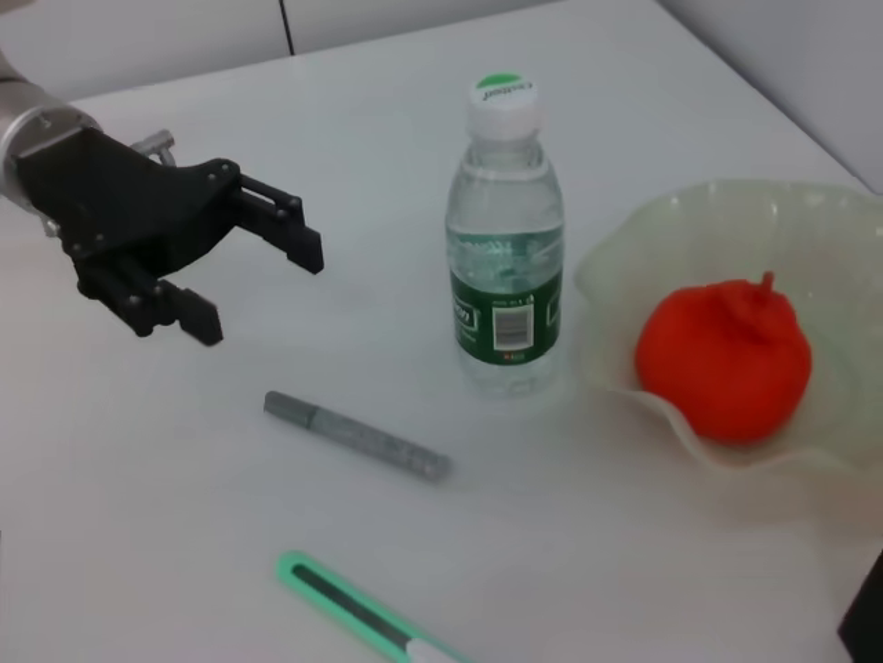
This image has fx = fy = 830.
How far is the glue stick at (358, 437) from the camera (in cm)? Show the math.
True size ≈ 11.5 cm
Opposite edges: (265, 400), (449, 474)
Size in pixels = √((449 - 265)² + (474 - 400)²) = 198 px
Depth = focal length · true size / size in pixels = 830 · 11.5 / 198 = 48.2 cm
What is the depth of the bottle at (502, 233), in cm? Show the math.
True size ≈ 5.8 cm
Opposite edges: (446, 233), (563, 233)
Size in pixels = 563 - 446 = 117 px
Depth = focal length · true size / size in pixels = 830 · 5.8 / 117 = 41.1 cm
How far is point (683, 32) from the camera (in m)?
0.775
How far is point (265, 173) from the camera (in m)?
0.660
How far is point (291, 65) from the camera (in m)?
0.783
